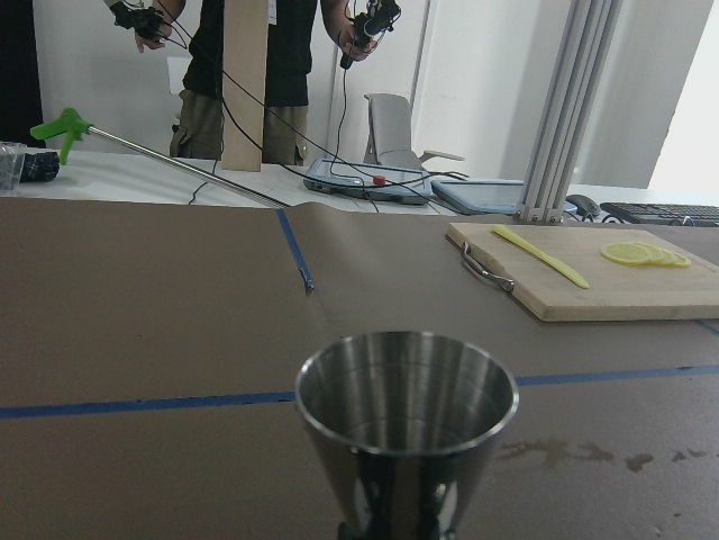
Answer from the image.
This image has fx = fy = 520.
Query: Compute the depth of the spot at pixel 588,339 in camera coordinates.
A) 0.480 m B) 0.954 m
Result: A) 0.480 m
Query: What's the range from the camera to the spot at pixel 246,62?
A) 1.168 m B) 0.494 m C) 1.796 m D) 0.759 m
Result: A) 1.168 m
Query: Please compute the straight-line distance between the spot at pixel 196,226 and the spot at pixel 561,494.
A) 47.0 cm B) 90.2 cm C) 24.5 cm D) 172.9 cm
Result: A) 47.0 cm
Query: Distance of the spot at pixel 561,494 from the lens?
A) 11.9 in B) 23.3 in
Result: A) 11.9 in
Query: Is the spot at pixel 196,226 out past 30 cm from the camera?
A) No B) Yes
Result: B) Yes
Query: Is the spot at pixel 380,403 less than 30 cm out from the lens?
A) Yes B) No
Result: A) Yes
